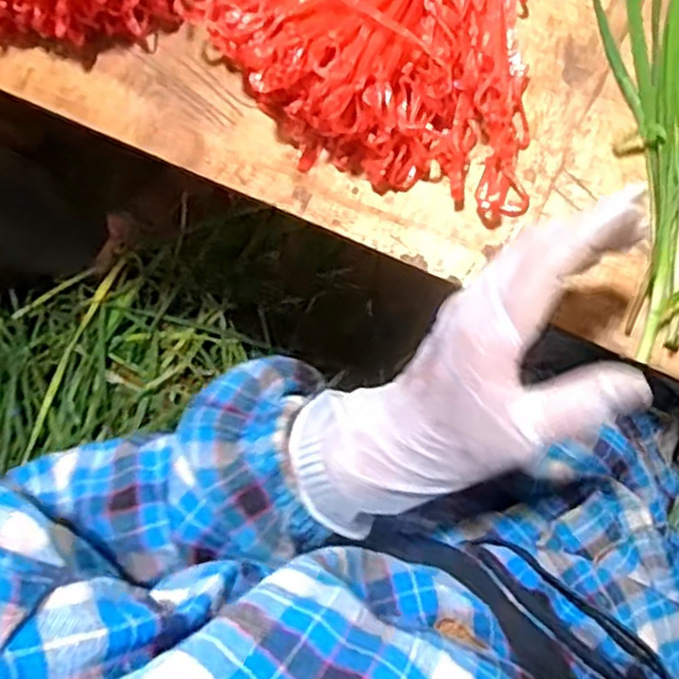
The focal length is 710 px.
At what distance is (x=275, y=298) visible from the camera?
98.0cm

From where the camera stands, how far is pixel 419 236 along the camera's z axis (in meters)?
0.381

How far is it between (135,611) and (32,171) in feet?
3.185

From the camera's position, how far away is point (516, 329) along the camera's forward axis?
0.259 m

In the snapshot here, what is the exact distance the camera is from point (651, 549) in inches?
16.59

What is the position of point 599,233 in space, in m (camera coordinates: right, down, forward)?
(0.097, -0.039, 0.249)

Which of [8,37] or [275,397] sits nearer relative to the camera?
[275,397]

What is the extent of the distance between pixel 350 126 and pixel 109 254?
26.54 inches

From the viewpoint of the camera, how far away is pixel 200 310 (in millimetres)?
962

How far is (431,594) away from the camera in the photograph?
0.323 metres

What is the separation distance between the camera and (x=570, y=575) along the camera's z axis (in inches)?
15.11

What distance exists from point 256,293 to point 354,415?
0.673 meters

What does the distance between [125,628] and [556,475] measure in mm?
273

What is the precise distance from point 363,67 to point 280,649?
0.848ft

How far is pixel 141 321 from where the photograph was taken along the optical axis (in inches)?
37.68

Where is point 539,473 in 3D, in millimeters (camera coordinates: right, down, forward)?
(120, 77, 416)

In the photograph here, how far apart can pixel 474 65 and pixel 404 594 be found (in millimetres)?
261

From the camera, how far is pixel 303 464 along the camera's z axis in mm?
316

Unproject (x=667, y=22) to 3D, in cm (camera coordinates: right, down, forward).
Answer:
(18.6, -18.0, 35.9)
